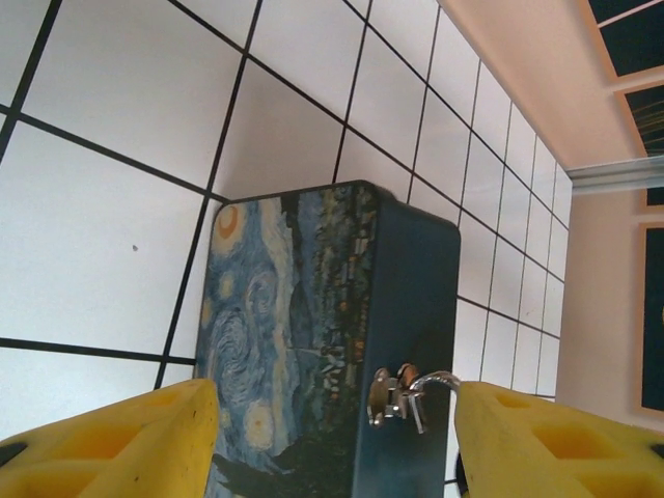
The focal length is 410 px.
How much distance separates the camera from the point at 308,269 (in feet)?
0.612

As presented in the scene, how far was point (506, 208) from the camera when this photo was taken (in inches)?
22.12

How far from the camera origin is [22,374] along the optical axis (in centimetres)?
18.5

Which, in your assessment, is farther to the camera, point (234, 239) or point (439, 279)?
point (234, 239)

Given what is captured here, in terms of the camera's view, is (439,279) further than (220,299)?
No

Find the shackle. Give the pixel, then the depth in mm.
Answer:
(437, 383), 185 mm

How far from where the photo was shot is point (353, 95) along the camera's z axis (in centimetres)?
34.5

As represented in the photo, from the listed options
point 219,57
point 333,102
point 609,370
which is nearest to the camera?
point 219,57

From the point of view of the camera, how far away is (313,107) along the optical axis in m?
0.313

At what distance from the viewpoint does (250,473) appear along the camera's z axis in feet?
0.629

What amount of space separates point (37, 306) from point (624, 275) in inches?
33.70

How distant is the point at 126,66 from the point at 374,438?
0.725 ft

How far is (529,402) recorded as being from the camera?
0.078 metres

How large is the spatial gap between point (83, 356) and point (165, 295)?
5.0 cm

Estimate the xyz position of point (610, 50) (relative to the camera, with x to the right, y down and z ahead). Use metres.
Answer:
(0.354, -0.254, 0.512)

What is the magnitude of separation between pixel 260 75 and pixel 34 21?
128 millimetres

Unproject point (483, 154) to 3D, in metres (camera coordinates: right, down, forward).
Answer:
(0.194, -0.123, 0.515)

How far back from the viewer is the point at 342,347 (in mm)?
162
